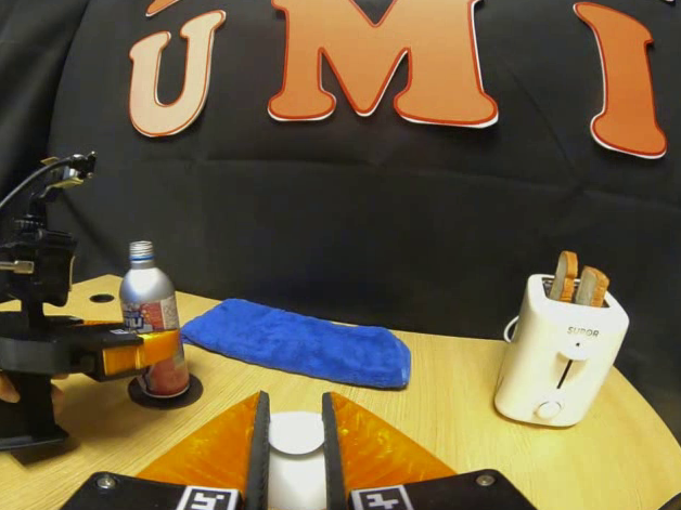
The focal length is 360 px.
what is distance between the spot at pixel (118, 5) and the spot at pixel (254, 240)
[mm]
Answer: The distance separating the spot at pixel (118, 5) and the spot at pixel (254, 240) is roughly 941 mm.
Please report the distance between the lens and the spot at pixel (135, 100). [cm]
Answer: The distance from the camera to the spot at pixel (135, 100) is 63.5 cm.
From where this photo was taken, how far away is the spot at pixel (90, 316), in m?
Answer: The spot at pixel (90, 316) lies at roughly 0.511 m from the camera.
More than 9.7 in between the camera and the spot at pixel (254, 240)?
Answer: yes
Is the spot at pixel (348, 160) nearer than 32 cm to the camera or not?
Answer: no
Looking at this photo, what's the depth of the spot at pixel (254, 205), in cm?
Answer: From where the picture was taken, the spot at pixel (254, 205) is about 59.6 cm away.
